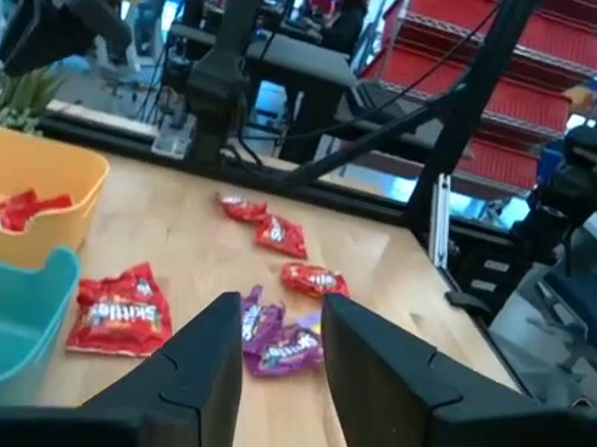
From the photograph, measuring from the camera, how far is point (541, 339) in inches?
79.24

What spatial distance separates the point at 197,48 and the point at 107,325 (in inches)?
32.55

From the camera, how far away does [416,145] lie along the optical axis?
3.873ft

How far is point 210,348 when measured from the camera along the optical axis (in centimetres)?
7.3

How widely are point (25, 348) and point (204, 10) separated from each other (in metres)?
0.876

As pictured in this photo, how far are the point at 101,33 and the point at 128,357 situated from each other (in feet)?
0.826

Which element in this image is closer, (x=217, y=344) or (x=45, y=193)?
(x=217, y=344)

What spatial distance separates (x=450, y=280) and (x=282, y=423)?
40.3cm

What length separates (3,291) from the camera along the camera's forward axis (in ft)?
1.063

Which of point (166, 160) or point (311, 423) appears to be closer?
point (311, 423)

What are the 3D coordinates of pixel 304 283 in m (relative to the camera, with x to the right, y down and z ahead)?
(0.005, 0.067, 0.519)

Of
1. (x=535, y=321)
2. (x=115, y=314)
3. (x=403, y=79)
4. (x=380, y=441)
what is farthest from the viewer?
(x=403, y=79)

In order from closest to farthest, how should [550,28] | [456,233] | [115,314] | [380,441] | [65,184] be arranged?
[380,441]
[115,314]
[65,184]
[456,233]
[550,28]

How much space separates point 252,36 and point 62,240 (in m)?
0.411

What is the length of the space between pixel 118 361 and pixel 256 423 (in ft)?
0.382

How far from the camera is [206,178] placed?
2.336 ft

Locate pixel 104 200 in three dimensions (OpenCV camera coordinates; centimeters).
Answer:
(-24.0, -2.8, 55.1)

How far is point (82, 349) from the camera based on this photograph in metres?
0.340

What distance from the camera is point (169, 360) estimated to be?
0.223 feet

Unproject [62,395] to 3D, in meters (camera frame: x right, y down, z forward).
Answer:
(-0.163, 0.120, 0.303)

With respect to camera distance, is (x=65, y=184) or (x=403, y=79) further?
(x=403, y=79)

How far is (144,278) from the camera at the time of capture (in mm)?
418

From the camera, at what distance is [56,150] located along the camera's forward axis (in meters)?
0.462
